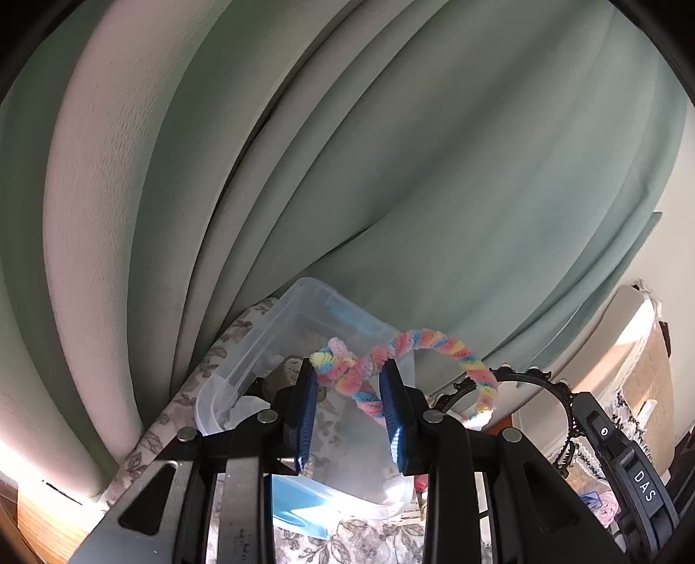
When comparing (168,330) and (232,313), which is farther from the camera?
(232,313)

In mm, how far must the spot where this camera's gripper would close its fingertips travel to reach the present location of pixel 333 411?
356

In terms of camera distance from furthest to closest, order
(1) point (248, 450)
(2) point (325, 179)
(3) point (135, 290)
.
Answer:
(2) point (325, 179) → (3) point (135, 290) → (1) point (248, 450)

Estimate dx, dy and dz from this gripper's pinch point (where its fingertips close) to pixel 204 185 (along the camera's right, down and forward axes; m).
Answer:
(-0.117, -0.129, 0.057)

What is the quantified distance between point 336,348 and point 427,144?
0.388 metres

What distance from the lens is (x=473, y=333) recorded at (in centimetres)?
47.9

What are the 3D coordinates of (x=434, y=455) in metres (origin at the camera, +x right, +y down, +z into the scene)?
(0.025, 0.044, 0.061)

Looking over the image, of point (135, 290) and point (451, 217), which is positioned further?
point (451, 217)

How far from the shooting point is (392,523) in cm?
30.4

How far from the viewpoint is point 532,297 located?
411 millimetres

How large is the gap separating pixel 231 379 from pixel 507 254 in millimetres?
474

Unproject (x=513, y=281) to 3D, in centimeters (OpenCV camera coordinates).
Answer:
(30.7, -3.0, 41.5)

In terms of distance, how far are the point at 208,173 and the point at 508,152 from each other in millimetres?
424

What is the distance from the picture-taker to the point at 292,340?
0.479 m

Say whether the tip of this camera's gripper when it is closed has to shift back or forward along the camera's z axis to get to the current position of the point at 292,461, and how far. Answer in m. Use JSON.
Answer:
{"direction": "back", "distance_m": 0.065}

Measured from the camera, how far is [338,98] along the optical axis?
0.913ft

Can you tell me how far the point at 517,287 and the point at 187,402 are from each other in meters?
0.573

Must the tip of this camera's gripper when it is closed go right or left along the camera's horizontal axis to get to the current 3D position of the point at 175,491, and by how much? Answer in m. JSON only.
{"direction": "left", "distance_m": 0.042}

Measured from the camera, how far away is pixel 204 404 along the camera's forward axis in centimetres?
17.9

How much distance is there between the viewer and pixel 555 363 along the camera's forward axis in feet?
1.616

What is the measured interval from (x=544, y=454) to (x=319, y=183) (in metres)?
0.700

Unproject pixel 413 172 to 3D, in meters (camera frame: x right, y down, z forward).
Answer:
(0.113, -0.205, 0.392)

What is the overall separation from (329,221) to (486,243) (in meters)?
0.281

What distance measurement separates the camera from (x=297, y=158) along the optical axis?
32.3 cm

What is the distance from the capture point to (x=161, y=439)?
0.245 m

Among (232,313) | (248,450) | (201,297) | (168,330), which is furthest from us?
(232,313)

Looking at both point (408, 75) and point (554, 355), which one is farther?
point (554, 355)
